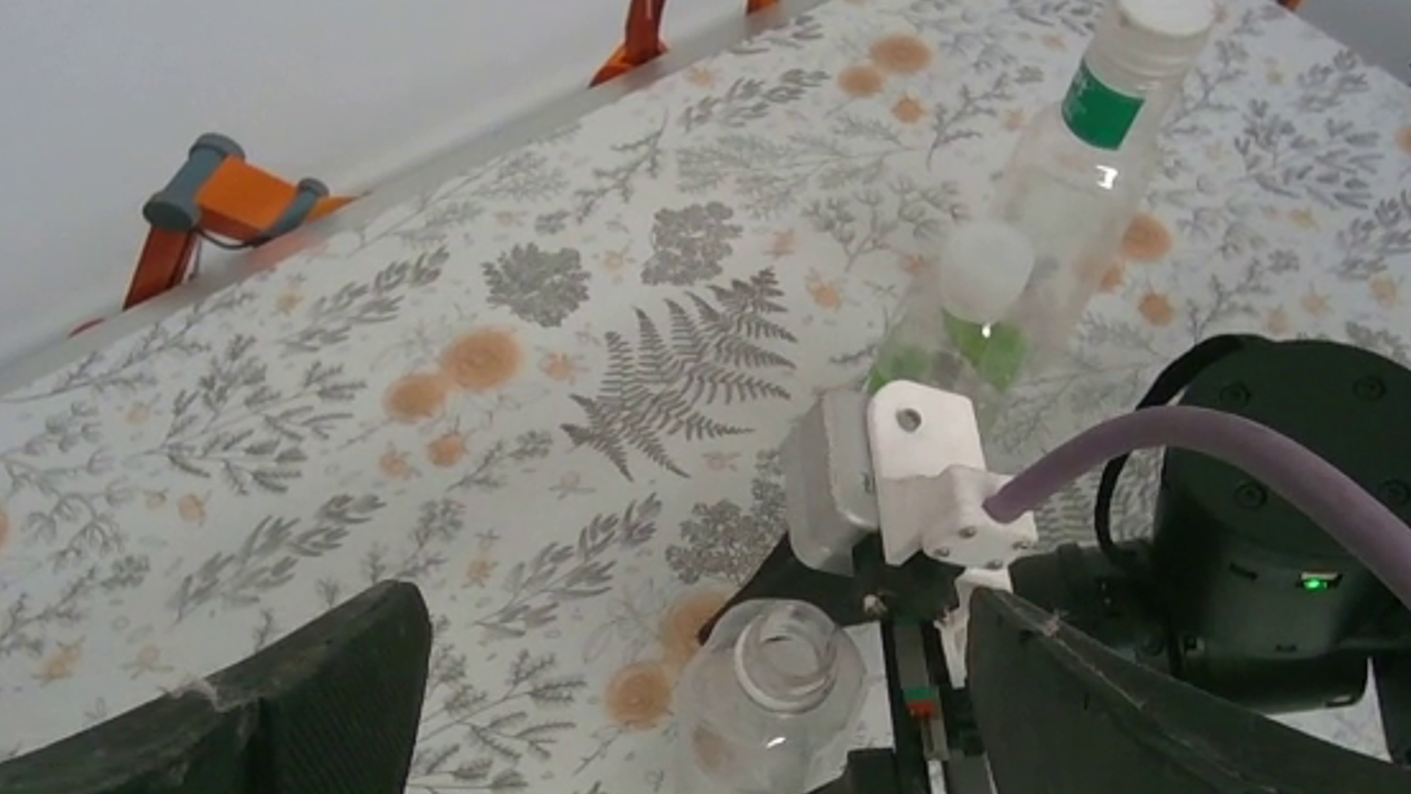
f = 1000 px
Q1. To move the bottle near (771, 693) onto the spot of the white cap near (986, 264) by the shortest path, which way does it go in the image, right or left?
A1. Right.

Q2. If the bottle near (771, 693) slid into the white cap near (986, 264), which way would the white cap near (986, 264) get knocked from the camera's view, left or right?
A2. Right.

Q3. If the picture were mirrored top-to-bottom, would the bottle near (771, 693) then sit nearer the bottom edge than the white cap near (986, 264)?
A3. No.

